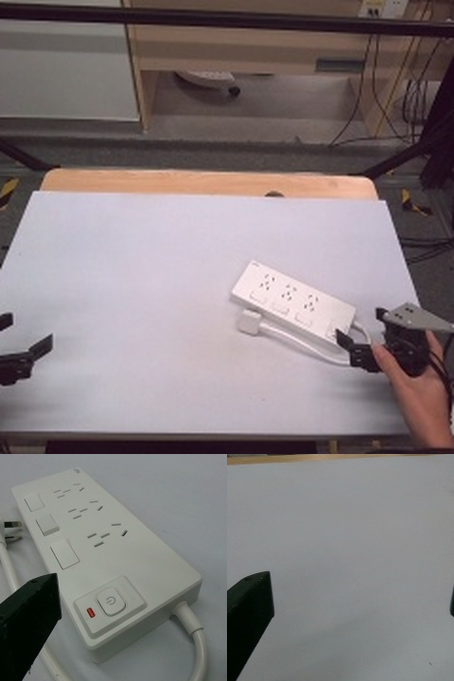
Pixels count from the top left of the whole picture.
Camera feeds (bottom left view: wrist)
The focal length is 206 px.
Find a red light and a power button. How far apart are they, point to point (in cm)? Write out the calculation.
Red light: at (91, 612), depth ≈ 12.1 cm
Power button: at (110, 602), depth ≈ 12.5 cm
Difference across the image ≈ 1.2 cm
Depth difference = 12.5 - 12.1 = 0.4 cm
Straight-line distance = √(difference across the image² + depth difference²) = √(1.2² + 0.4²) = 1.3 cm
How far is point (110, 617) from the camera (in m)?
0.119
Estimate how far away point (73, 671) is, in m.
0.126
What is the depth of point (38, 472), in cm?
30.3
